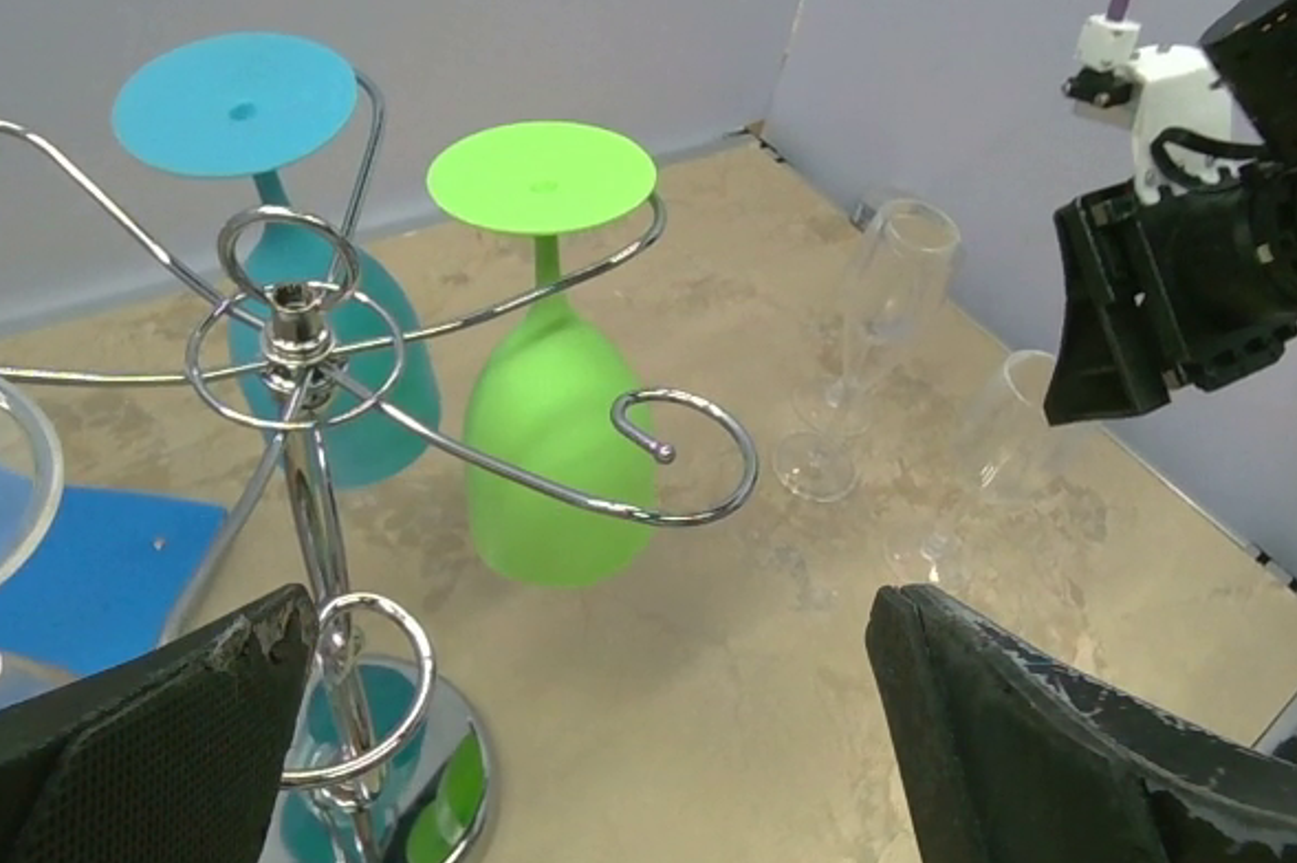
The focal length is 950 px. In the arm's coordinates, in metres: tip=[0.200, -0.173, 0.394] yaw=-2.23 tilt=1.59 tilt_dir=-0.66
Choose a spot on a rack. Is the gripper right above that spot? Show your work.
Rack: pixel (406, 809)
Going straight down, the gripper lands: below the image
Error right in the image ≈ -0.054 m
Error up in the image ≈ 0.111 m
Image right, in the arm's axes = (cos(yaw), sin(yaw)) = (cos(-2.23), sin(-2.23)) = (-0.612, -0.790)
Image up, in the arm's axes = (-sin(yaw), cos(yaw)) = (0.790, -0.612)
Move = error right * image right + error up * image up = -0.054 * (-0.612, -0.790) + 0.111 * (0.790, -0.612) = (0.121, -0.025) m
New position = tip + move = (0.200, -0.173) + (0.121, -0.025) = (0.321, -0.198) m
Length of the move = sqrt(0.121^2 + (-0.025)^2) = 0.124 m
Lined up (within 0.02 m)? 0.124 >= 0.02, so no
